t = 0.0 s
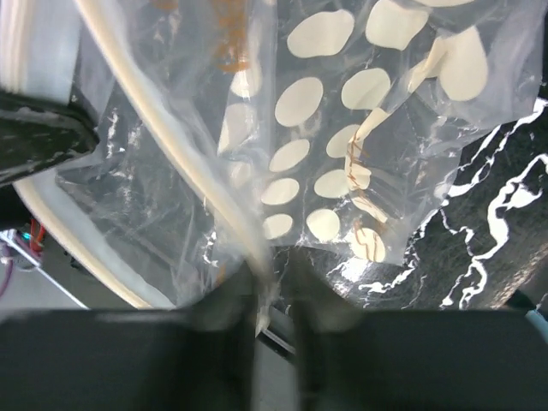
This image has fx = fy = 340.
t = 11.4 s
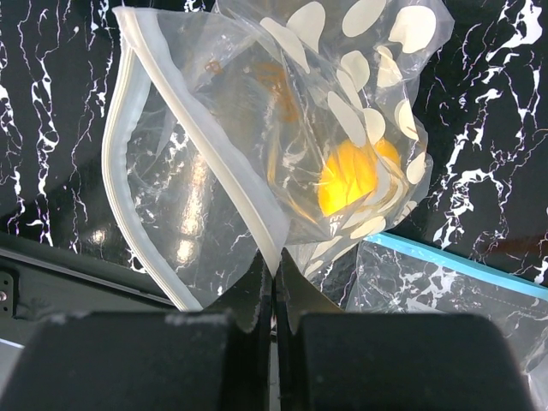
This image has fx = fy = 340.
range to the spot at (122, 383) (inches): 1.2
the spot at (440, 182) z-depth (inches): 13.4
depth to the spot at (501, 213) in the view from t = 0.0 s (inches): 9.8
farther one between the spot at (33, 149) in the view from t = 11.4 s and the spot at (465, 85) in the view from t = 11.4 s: spot at (33, 149) in the view from t = 11.4 s
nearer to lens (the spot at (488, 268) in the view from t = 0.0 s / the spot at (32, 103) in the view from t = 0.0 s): spot at (32, 103) in the view from t = 0.0 s
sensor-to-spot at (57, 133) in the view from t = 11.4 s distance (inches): 15.1
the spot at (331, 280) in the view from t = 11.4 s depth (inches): 14.9
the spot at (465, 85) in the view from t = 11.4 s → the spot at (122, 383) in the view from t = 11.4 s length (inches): 14.6
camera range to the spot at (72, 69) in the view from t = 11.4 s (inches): 14.2
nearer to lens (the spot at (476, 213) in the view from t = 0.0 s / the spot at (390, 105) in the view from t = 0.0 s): spot at (390, 105) in the view from t = 0.0 s
